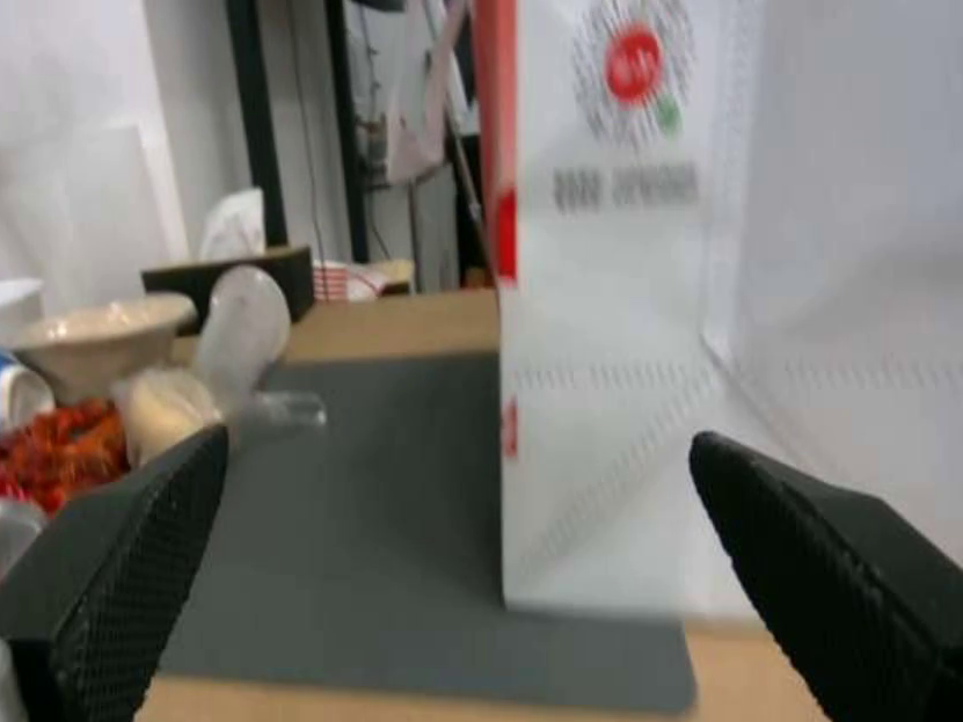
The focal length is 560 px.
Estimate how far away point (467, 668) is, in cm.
25.8
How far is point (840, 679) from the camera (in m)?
0.084
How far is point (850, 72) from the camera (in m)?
0.178
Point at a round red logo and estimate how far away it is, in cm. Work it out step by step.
Pixel: (633, 65)
Endpoints: (605, 64), (661, 64)
Apparent size = 661 - 605 = 56 px
Physical size ≈ 1.9 cm
Depth = focal length * physical size / apparent size = 560 * 1.9 / 56 = 19.0 cm
